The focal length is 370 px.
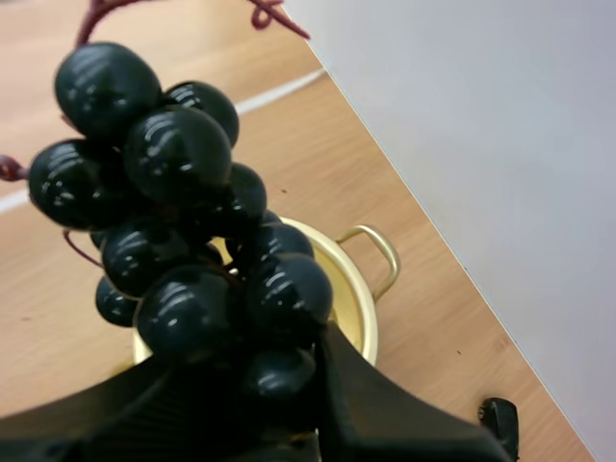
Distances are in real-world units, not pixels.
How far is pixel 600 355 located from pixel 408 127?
0.788 ft

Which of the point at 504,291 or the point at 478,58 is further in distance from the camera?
the point at 504,291

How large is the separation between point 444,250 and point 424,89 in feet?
0.51

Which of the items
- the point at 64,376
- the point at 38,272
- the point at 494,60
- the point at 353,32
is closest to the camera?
the point at 494,60

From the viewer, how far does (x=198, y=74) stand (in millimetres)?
403

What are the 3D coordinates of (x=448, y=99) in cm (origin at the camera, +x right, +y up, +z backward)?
(10.8, 10.7, -29.2)

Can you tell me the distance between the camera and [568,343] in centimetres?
29.7

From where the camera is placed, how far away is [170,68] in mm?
400

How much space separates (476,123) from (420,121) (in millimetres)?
64

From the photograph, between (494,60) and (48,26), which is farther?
(48,26)

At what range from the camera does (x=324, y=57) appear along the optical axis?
42.6 cm

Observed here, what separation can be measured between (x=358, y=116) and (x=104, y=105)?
0.36 metres

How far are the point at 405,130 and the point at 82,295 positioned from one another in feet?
1.06

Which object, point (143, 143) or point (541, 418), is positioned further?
point (541, 418)

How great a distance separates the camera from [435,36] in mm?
273

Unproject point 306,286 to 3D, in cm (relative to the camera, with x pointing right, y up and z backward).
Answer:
(-0.1, -1.2, -9.0)

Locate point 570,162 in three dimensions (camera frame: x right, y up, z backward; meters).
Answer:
(0.160, 0.045, -0.227)

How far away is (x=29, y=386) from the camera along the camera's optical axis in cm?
28.6

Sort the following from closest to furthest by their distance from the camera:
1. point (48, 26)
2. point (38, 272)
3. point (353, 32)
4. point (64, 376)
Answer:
1. point (64, 376)
2. point (38, 272)
3. point (353, 32)
4. point (48, 26)

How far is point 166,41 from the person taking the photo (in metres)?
0.41

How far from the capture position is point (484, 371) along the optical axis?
0.34 meters

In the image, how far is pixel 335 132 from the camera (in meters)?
0.40

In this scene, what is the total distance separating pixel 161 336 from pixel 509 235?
29.3 cm
